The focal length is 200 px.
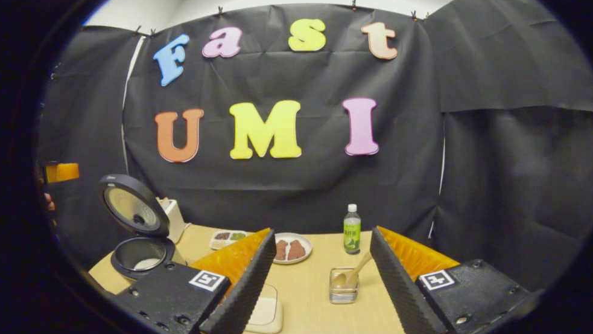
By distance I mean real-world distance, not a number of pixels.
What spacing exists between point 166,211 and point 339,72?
3.589 ft

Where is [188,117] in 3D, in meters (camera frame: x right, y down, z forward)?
(-0.564, -0.272, 0.850)

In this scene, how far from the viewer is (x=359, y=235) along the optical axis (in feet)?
2.128

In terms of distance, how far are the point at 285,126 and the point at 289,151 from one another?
0.463 ft

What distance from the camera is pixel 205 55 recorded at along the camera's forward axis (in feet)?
2.586

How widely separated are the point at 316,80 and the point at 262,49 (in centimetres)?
35.4

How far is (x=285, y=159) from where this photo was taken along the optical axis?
0.936 metres

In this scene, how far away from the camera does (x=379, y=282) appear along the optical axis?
18.05 inches

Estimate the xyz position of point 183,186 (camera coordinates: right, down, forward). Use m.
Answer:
(-0.612, 0.125, 0.904)

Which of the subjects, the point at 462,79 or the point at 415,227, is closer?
the point at 462,79

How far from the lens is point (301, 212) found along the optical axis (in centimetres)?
96.1

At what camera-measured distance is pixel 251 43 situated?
2.669ft

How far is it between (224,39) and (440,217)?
5.424 ft

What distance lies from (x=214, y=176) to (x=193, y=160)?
14.7cm

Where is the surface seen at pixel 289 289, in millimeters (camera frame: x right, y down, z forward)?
(-36, 431, 486)

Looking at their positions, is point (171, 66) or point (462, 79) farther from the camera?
point (171, 66)

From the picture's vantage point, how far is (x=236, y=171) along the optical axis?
941 mm

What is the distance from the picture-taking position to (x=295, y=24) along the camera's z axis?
2.599 ft

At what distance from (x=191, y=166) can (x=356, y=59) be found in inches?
42.02

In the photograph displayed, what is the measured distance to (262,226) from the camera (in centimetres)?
98.0

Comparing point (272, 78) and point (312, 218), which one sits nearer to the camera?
point (272, 78)
